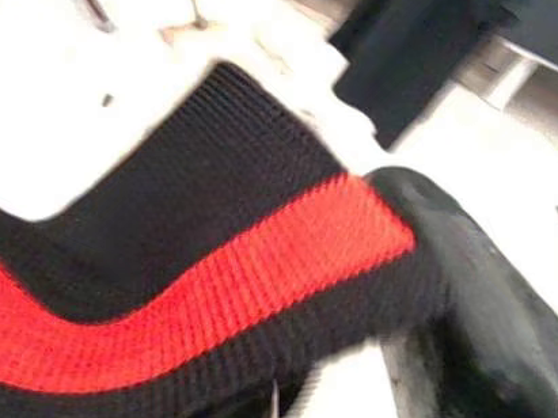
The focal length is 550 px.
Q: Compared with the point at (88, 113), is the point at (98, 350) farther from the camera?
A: No.
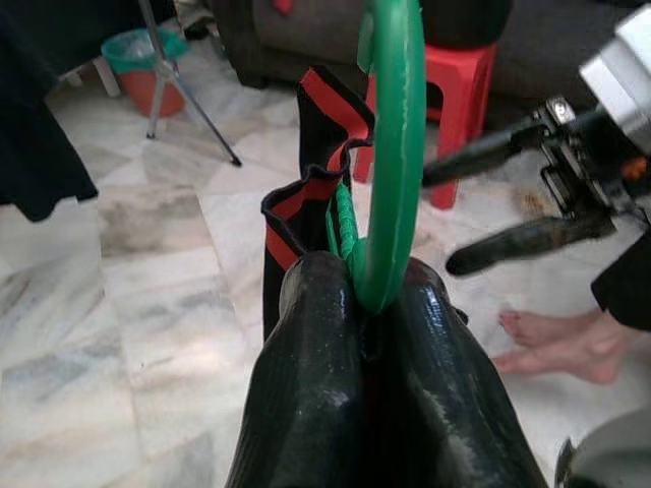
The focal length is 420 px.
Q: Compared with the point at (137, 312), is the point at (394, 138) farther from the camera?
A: No.
